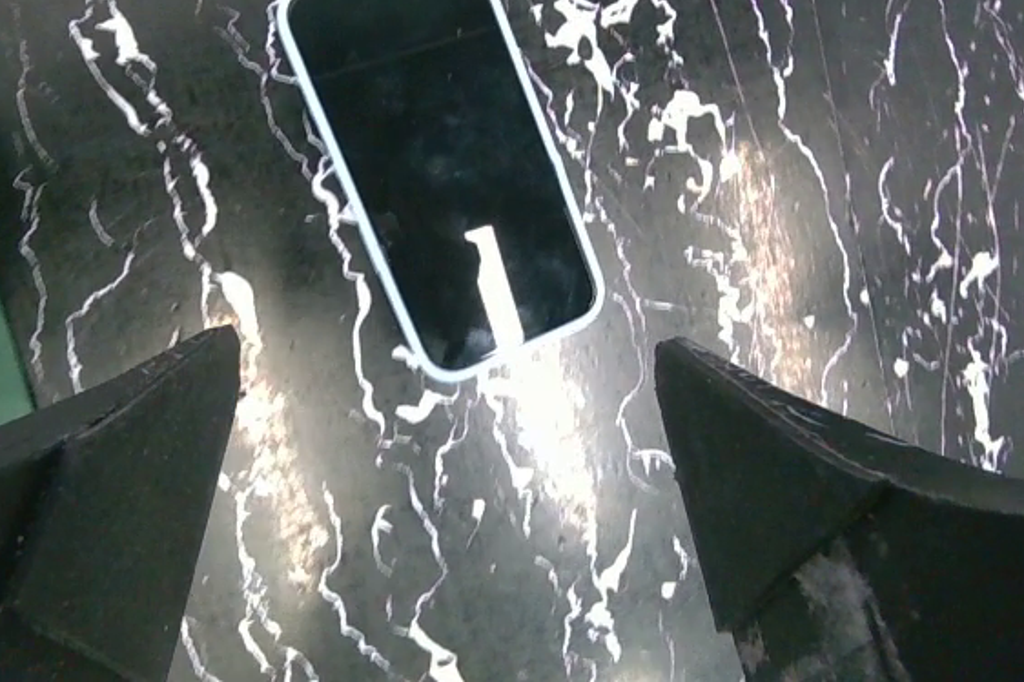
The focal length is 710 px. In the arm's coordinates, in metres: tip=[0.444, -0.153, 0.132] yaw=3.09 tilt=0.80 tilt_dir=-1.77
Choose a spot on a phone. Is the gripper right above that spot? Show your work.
Phone: pixel (398, 42)
Going straight down, the gripper lands at: (409, 282)
Gap right in the picture ≈ -0.004 m
Gap up in the picture ≈ 0.084 m
Picture right, in the arm's axes = (cos(yaw), sin(yaw)) = (cos(3.09), sin(3.09)) = (-0.999, 0.052)
Picture up, in the arm's axes = (-sin(yaw), cos(yaw)) = (-0.052, -0.999)
Move = gap right · picture right + gap up · picture up = -0.004 · (-0.999, 0.052) + 0.084 · (-0.052, -0.999) = (0.000, -0.084) m
Goal = tip + move = (0.444, -0.153) + (0.000, -0.084) = (0.444, -0.237) m
Distance to move = √(0.000² + (-0.084)²) = 0.084 m
Lined up (within 0.02 m)? 0.084 ≥ 0.02, so no
